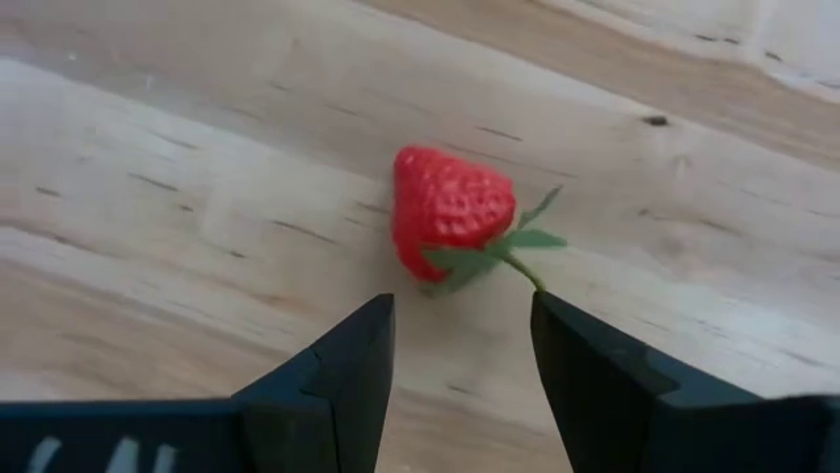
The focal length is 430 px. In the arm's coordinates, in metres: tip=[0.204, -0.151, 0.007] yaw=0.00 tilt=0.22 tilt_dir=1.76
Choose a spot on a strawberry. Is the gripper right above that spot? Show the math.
Strawberry: at (453, 214)
Going straight down, the gripper lands at: (465, 288)
Offset right in the picture ~ -0.005 m
Offset up in the picture ~ 0.025 m
Picture right, in the arm's axes = (cos(yaw), sin(yaw)) = (cos(0.00), sin(0.00)) = (1.000, 0.000)
Picture up, in the arm's axes = (-sin(yaw), cos(yaw)) = (0.000, 1.000)
Move = offset right * picture right + offset up * picture up = -0.005 * (1.000, 0.000) + 0.025 * (0.000, 1.000) = (-0.005, 0.025) m
Target = tip + move = (0.204, -0.151) + (-0.005, 0.025) = (0.199, -0.126) m
Distance to move = sqrt((-0.005)**2 + 0.025**2) = 0.025 m
Lined up (within 0.02 m)? 0.025 >= 0.02, so no
